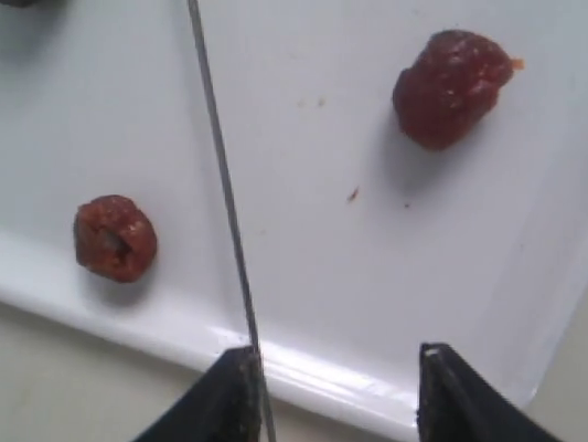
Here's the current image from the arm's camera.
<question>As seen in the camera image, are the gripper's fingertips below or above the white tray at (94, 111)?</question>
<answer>below</answer>
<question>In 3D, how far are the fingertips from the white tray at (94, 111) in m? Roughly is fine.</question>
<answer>approximately 0.11 m</answer>
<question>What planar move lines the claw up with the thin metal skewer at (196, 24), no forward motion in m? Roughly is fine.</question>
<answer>left by 0.04 m; up by 0.07 m</answer>
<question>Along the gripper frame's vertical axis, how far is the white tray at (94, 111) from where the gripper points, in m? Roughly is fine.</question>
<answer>up by 0.05 m</answer>
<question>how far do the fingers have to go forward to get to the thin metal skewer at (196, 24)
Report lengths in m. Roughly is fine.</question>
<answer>approximately 0.06 m</answer>
